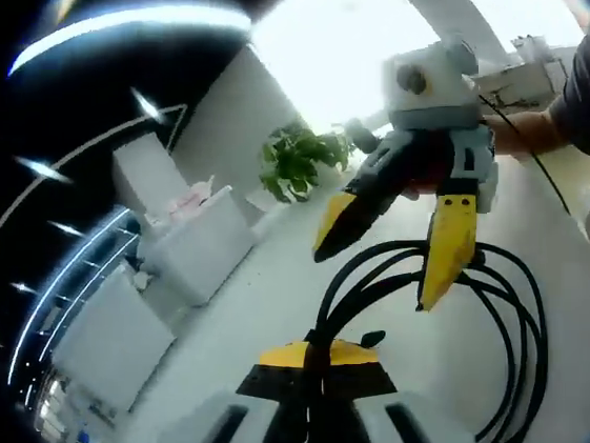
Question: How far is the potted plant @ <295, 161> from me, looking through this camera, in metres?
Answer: The distance from the camera to the potted plant @ <295, 161> is 0.854m.

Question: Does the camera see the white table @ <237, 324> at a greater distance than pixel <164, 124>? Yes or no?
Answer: No.

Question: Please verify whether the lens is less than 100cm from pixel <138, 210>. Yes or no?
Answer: No.

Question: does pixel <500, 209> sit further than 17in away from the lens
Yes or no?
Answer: No.

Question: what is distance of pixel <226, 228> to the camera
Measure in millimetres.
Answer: The distance between the lens and pixel <226, 228> is 747mm.

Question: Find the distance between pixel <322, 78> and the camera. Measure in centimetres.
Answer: Measured from the camera, pixel <322, 78> is 203.7cm away.

